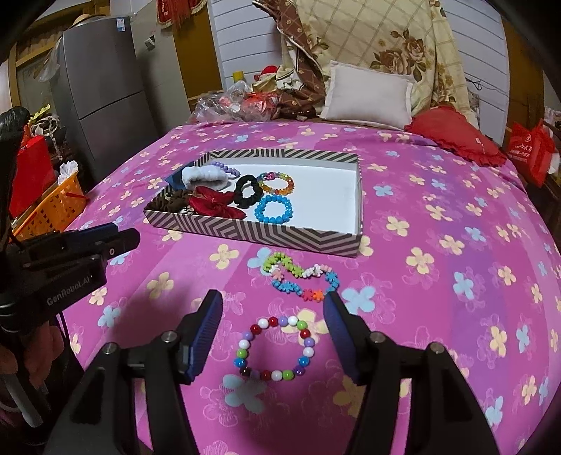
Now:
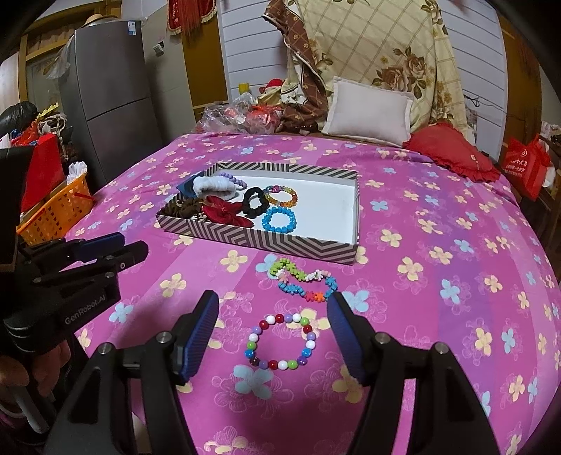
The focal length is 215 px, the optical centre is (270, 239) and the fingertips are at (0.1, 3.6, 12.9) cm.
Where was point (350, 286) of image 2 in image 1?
[354, 282]
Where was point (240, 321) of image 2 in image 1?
[229, 325]
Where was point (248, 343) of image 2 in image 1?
[237, 351]
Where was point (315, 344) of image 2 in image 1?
[313, 351]
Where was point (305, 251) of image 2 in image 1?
[302, 243]
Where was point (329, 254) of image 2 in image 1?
[328, 246]
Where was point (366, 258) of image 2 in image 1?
[371, 250]
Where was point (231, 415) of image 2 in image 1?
[222, 429]
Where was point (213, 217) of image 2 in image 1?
[201, 209]
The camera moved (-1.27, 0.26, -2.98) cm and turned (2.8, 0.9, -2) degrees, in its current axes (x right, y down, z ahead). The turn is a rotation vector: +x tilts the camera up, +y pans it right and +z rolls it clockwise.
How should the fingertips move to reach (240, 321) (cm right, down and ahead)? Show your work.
In image 1: (229, 325)
Lens distortion: small
With the camera's turn undone = (229, 325) rotated by (-2.8, -0.9, 2) degrees = (221, 336)
Disparity in x = 221 - 240 = -19 px
Pixels from centre = 221 - 270 = -49 px
Depth = (focal length × move right - pixels from centre × move ahead) / disparity = (215 × (-1.27) - (-49) × (-2.98)) / (-19) = (-273.05 - 146.02) / (-19) = -419.07 / (-19) = 22.1 cm
Right of the camera ≈ -3.3 cm
Down from the camera ≈ 9.0 cm
From the fingertips = (right, down, depth) - fingertips = (-3.3, 9.0, 22.1) - (0.1, 3.6, 12.9) = (-3.4, 5.4, 9.2) cm
Would closing now pinch that exact spot? no
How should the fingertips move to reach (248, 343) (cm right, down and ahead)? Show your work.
In image 1: (237, 351)
Lens distortion: large, but it mostly cancels out here
With the camera's turn undone = (237, 351) rotated by (-2.8, -0.9, 2) degrees = (228, 364)
Disparity in y = 364 - 343 = 21 px
Pixels from centre = 364 - 239 = 125 px
Depth = (focal length × move down - pixels from centre × move ahead) / disparity = (215 × 0.26 - 125 × (-2.98)) / 21 = (55.9 - (-372.5)) / 21 = 428.4 / 21 = 20.4 cm
Right of the camera ≈ -2.3 cm
Down from the camera ≈ 10.9 cm
From the fingertips = (right, down, depth) - fingertips = (-2.3, 10.9, 20.4) - (0.1, 3.6, 12.9) = (-2.4, 7.3, 7.5) cm
Would closing now pinch that exact spot? no
